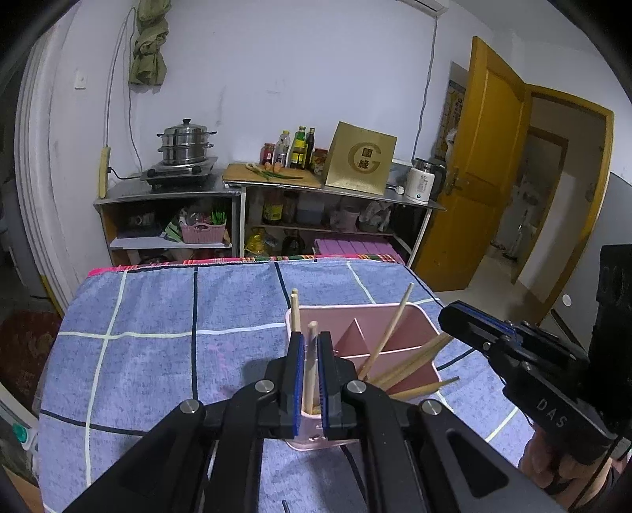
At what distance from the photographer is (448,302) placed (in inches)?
67.55

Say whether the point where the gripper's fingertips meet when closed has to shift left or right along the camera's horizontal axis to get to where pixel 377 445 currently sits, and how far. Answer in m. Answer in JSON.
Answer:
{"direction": "right", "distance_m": 0.017}

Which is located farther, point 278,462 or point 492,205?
point 492,205

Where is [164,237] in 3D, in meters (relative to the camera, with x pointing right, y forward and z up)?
(-0.743, 1.040, 0.194)

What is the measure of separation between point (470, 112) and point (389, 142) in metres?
0.67

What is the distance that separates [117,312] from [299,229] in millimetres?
1226

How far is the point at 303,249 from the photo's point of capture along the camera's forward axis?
1.59 meters

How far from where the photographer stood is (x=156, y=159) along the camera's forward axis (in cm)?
111.8

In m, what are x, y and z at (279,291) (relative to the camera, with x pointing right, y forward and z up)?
(-0.061, 0.436, -0.027)

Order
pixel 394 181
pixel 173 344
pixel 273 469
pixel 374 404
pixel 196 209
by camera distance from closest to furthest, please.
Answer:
pixel 374 404
pixel 273 469
pixel 173 344
pixel 196 209
pixel 394 181

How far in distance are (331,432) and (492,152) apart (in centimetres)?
184.0

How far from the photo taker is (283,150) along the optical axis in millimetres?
1280

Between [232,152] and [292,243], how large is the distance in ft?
2.29

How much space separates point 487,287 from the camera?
2079 mm

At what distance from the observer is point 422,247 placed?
1.49m

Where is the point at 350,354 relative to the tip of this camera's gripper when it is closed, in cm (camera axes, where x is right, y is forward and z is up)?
(3.9, 11.4, -4.8)

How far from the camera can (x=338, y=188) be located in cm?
108.7

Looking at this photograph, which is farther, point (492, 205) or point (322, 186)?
point (492, 205)

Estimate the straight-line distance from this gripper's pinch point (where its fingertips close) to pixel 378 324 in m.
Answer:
0.14

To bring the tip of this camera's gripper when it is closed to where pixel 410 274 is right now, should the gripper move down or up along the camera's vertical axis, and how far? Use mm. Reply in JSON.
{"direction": "up", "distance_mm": 39}

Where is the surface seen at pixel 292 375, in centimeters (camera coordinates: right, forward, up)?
(-0.8, 8.6, -3.8)

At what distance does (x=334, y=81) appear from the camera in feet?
3.60

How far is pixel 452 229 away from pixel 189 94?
73.18 inches

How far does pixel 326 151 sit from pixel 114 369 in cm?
142.9

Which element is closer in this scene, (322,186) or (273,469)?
(273,469)

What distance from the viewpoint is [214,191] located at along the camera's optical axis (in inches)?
35.76

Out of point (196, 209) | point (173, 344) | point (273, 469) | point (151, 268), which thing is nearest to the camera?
point (273, 469)
